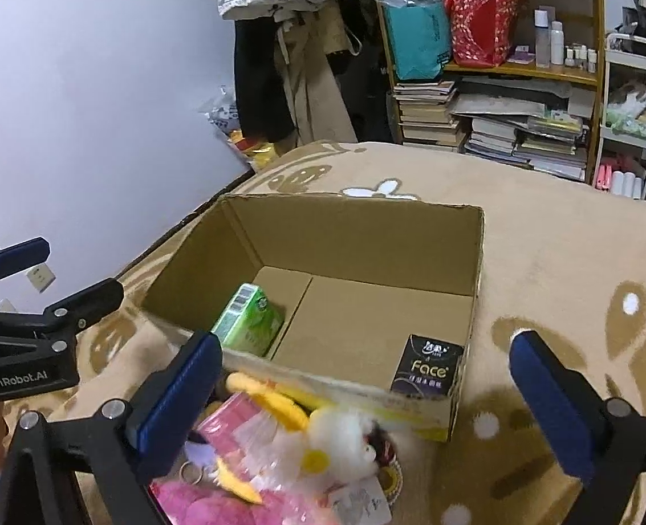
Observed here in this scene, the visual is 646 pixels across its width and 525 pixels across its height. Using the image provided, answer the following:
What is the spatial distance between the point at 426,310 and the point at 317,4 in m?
1.03

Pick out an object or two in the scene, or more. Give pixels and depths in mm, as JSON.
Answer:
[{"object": "yellow plush", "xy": [275, 396], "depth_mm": 249}, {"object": "white plush", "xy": [347, 431], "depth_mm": 210}, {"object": "black Face tissue pack", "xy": [428, 367], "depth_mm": 251}, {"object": "white cart", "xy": [632, 106], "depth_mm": 624}, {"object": "green tissue pack", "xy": [249, 318], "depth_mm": 299}, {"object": "open cardboard box", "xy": [362, 220], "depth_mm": 287}]

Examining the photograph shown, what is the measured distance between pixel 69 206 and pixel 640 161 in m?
1.95

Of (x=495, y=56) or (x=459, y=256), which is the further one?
(x=495, y=56)

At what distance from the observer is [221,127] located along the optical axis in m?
1.17

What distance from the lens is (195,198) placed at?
1.34 metres

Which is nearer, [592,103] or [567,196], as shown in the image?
[567,196]

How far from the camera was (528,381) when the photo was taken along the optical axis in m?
0.09

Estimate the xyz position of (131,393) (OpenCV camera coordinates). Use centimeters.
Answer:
(-21.7, 14.8, 33.3)

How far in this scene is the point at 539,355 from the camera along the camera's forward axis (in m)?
0.08

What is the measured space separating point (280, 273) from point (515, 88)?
976 mm

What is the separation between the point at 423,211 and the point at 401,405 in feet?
0.47

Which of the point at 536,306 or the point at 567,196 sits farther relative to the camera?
the point at 567,196

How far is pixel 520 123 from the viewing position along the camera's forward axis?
0.91 metres

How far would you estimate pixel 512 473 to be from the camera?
0.641 feet

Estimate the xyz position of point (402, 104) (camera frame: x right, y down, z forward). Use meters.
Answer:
(0.258, -0.527, 1.064)

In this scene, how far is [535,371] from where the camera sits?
0.08m

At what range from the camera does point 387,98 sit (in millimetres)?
1108
